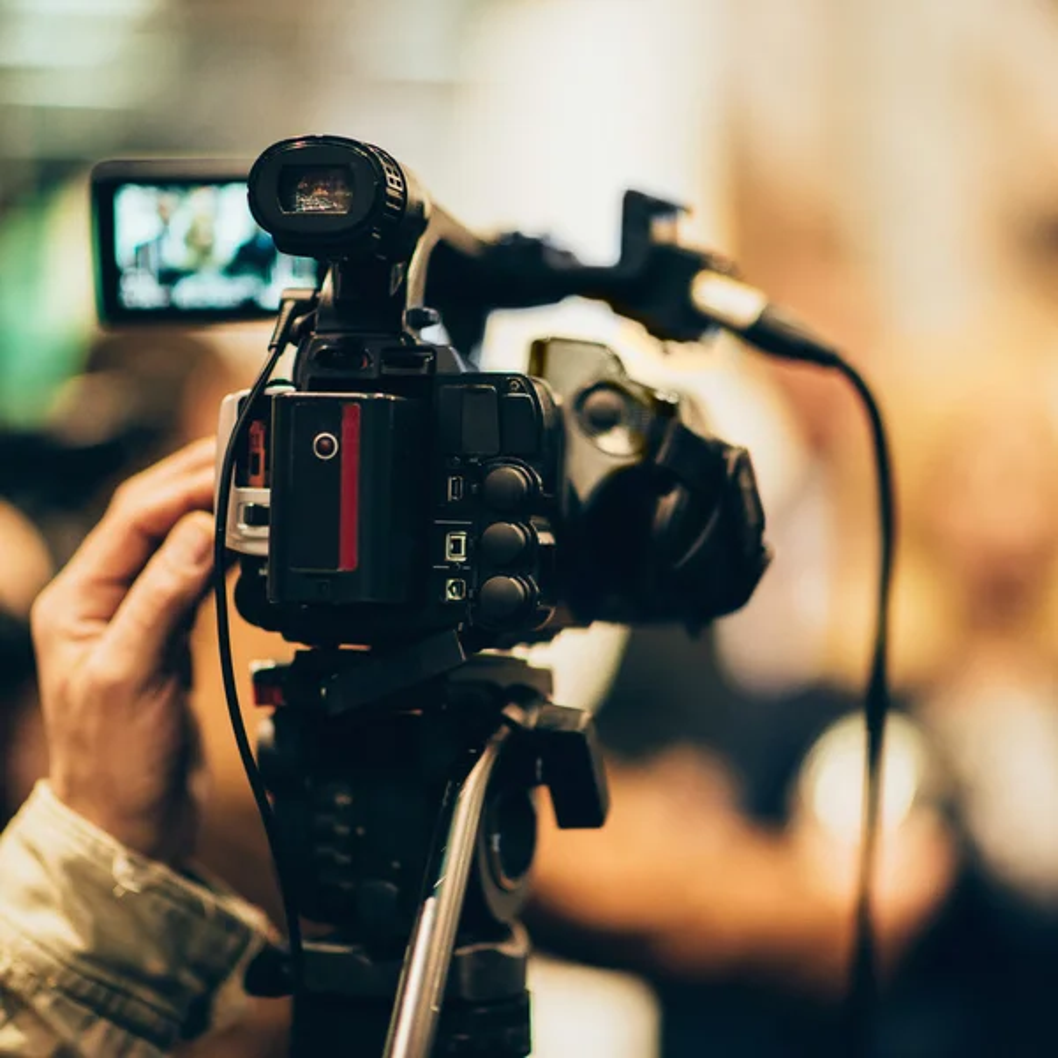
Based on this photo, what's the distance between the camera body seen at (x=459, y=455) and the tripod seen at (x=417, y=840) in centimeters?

About 14.1 cm.

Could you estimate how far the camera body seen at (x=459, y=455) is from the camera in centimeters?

About 74.8 cm.

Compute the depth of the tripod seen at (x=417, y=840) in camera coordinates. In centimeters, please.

About 79.2 cm.

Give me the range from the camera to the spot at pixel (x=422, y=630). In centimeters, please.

About 75.8 cm.

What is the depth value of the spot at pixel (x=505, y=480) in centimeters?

About 73.7 cm.

